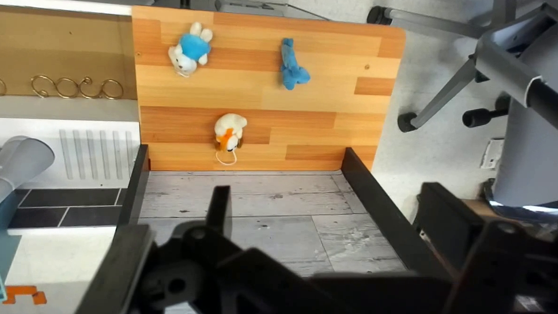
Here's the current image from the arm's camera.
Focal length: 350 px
<question>How much extra distance from the camera does the surface at [71, 86] have compared with the surface at [371, 301]? No need to be exact.</question>
<answer>roughly 492 mm</answer>
<question>I'd like the distance from the camera to the surface at [443, 226]. No need to be exact.</question>
<answer>roughly 142 mm</answer>
<question>What's the distance to the surface at [216, 88] from the camera position? No need to be exact.</question>
<answer>roughly 522 mm</answer>
<question>In terms of distance to the camera, which is greater: the surface at [422, 17] or the surface at [432, 159]?</question>
<answer>the surface at [432, 159]</answer>
